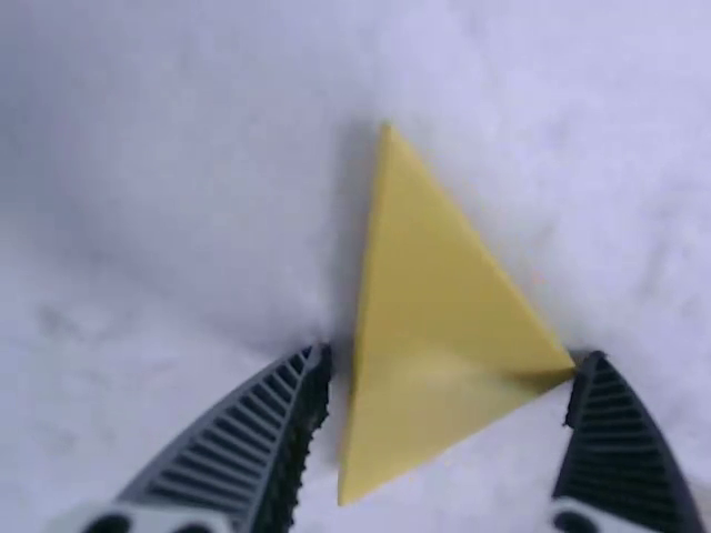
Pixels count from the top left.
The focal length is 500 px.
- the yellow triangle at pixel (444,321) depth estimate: 11.1 cm
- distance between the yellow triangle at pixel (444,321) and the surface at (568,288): 2.7 cm
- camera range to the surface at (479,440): 13.3 cm
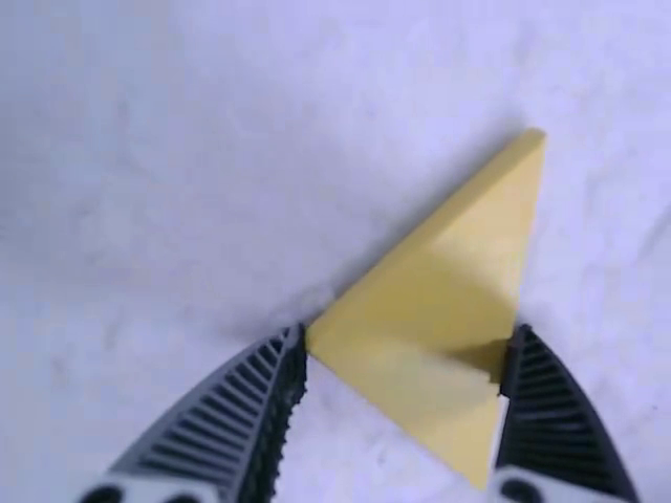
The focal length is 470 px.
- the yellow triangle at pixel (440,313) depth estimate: 11.3 cm
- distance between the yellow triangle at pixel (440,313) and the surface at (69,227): 9.0 cm
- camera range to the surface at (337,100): 10.0 cm
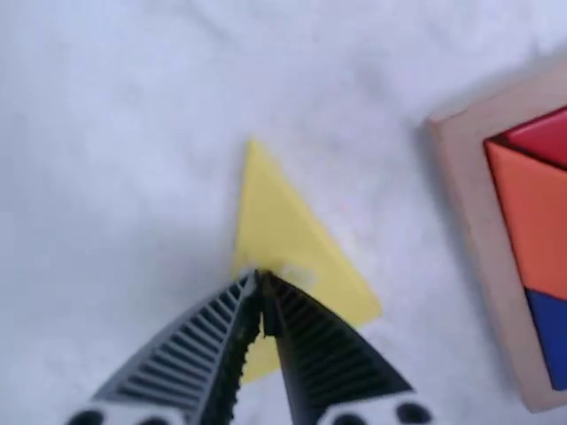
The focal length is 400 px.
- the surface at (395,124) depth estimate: 10.7 cm
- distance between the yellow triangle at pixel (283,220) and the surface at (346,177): 2.2 cm
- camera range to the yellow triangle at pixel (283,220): 11.9 cm
